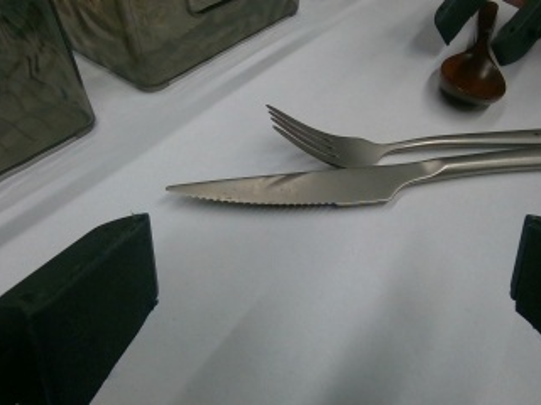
Depth estimate for point (276, 161), please.
A. 26.0 centimetres
B. 17.5 centimetres
Answer:
B. 17.5 centimetres
So which is further, point (406, 296) or the knife at (382, 178)?
A. point (406, 296)
B. the knife at (382, 178)
Answer:
B. the knife at (382, 178)
distance from camera to point (460, 358)?
A. 11.7 centimetres
B. 24.5 centimetres
C. 5.6 centimetres
Answer:
A. 11.7 centimetres
Between point (60, 83) and point (450, 373), which is nearer the lens?
A. point (60, 83)
B. point (450, 373)
Answer:
B. point (450, 373)
Could you estimate how far point (284, 294) is from the camera?
A. 13.1 centimetres
B. 7.2 centimetres
Answer:
A. 13.1 centimetres
Looking at this photo, what's the depth of point (125, 383)?
A. 11.2 centimetres
B. 23.5 centimetres
C. 49.5 centimetres
Answer:
A. 11.2 centimetres
